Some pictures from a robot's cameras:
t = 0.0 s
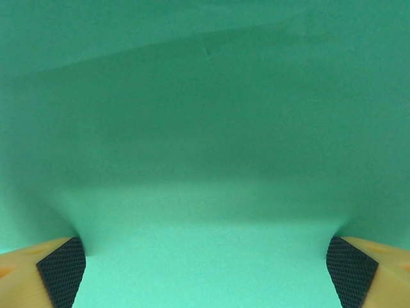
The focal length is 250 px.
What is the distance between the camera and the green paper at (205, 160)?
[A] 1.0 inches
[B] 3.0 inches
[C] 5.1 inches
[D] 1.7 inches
[B] 3.0 inches
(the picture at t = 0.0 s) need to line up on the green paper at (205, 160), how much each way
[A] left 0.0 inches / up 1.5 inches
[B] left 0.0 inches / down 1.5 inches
[A] left 0.0 inches / up 1.5 inches
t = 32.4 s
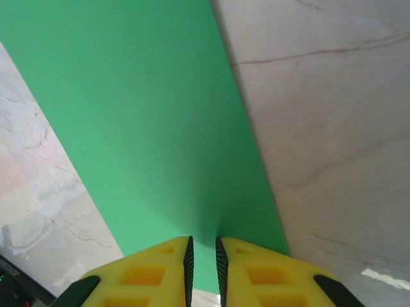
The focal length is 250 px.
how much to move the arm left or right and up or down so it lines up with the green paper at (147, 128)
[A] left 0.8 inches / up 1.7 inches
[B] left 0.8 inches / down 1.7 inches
[A] left 0.8 inches / up 1.7 inches
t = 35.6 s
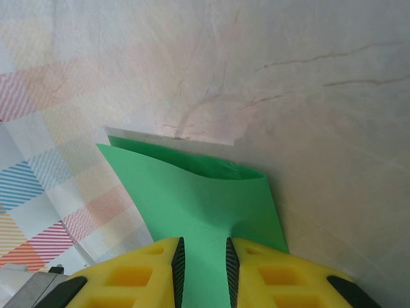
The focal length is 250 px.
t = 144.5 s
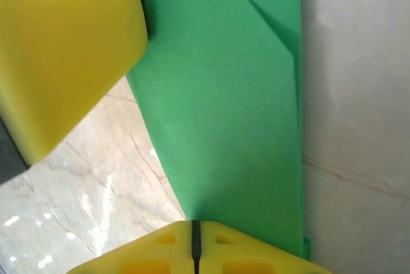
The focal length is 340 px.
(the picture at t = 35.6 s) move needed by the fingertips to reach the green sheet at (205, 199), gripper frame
left 0.0 inches / up 0.7 inches / forward 0.2 inches
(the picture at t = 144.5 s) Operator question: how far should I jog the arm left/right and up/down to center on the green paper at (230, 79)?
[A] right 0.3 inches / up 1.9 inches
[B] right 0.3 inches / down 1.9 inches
[A] right 0.3 inches / up 1.9 inches
